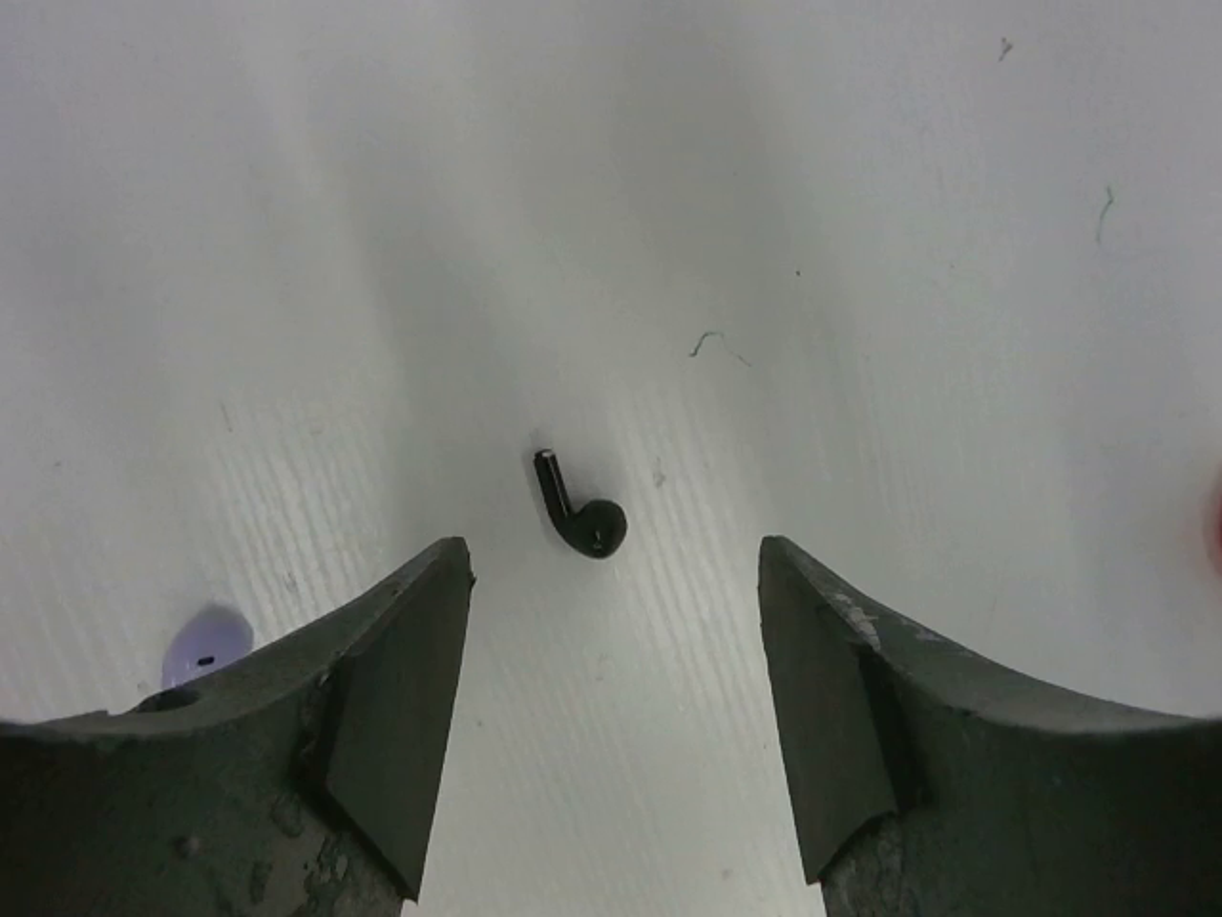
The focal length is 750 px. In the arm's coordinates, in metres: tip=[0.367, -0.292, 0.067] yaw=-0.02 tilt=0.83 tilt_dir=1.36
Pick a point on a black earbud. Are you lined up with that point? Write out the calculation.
Black earbud: at (596, 530)
Where the gripper would land if lowered vertically: (574, 518)
Offset right in the image ≈ 0.006 m
Offset up in the image ≈ -0.004 m
Image right, in the arm's axes = (cos(yaw), sin(yaw)) = (cos(-0.02), sin(-0.02)) = (1.000, -0.020)
Image up, in the arm's axes = (-sin(yaw), cos(yaw)) = (0.020, 1.000)
Move = offset right × image right + offset up × image up = 0.006 × (1.000, -0.020) + (-0.004) × (0.020, 1.000) = (0.006, -0.004) m
Goal = tip + move = (0.367, -0.292) + (0.006, -0.004) = (0.373, -0.296) m
Distance to move = √(0.006² + (-0.004)²) = 0.007 m
Lined up (within 0.02 m)? 0.007 < 0.02, so yes
